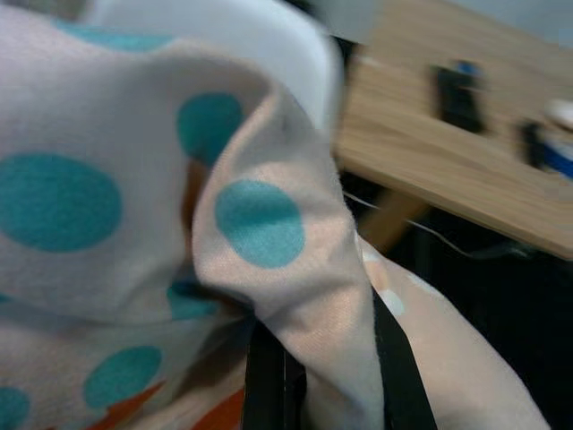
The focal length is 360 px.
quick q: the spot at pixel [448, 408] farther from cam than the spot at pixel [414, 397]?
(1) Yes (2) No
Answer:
(1)
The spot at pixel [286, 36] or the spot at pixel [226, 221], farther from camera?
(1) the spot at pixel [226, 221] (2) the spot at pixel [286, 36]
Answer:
(2)
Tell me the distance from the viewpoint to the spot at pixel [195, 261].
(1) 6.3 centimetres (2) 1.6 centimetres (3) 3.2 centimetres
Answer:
(1)
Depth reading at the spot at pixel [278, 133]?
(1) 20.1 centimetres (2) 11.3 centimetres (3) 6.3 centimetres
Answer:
(3)
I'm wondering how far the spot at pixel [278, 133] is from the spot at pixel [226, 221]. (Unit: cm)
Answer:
1.8 centimetres.
